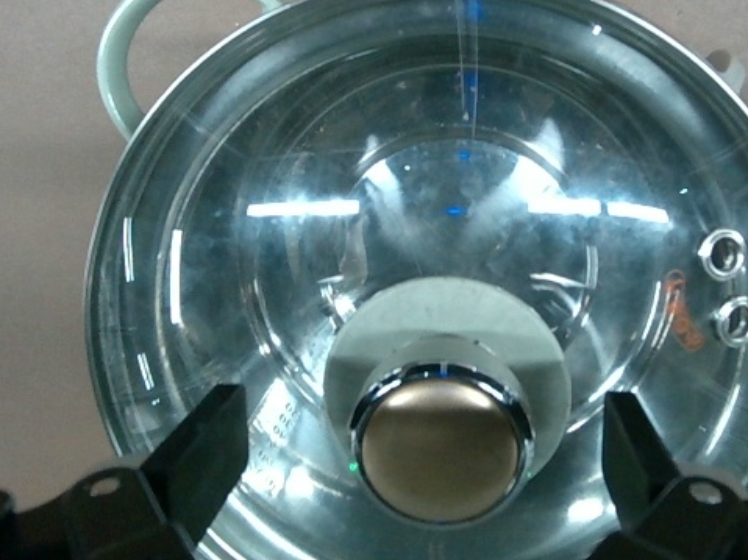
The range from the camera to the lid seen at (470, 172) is 0.18 meters.
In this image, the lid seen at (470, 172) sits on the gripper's right.
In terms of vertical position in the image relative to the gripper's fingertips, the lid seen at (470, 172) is further up.
